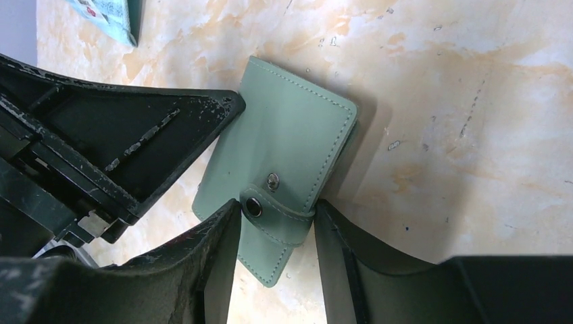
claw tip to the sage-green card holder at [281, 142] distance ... 3 cm
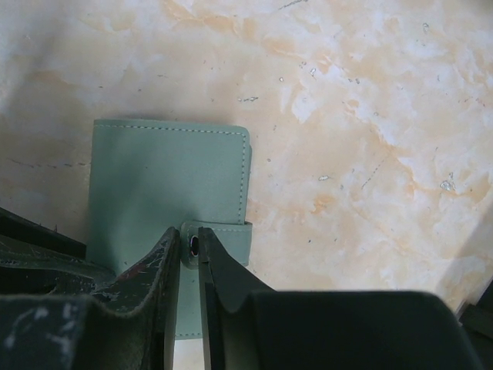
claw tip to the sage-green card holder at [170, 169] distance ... 3 cm
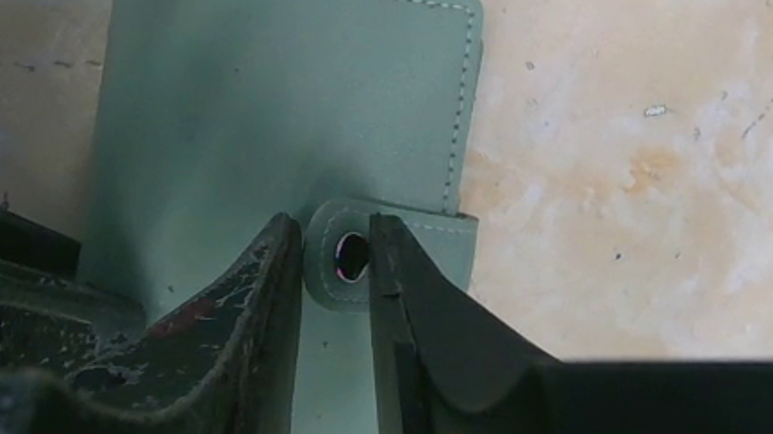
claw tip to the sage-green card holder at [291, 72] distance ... 3 cm
